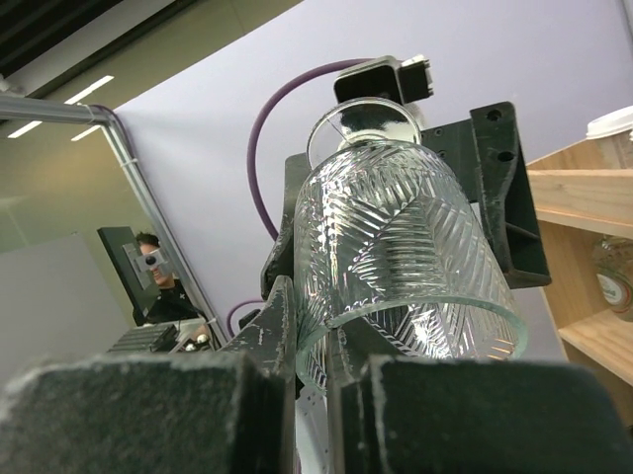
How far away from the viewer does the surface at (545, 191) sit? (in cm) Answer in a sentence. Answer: It's 48.7 cm away.
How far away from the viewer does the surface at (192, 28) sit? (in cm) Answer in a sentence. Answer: It's 227.7 cm away.
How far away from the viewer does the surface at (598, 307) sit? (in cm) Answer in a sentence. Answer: It's 61.0 cm away.
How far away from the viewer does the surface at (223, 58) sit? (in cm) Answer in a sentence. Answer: It's 82.7 cm away.
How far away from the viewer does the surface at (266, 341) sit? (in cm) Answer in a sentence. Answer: It's 8.7 cm away.
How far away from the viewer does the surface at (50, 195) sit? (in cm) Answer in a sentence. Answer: It's 265.9 cm away.
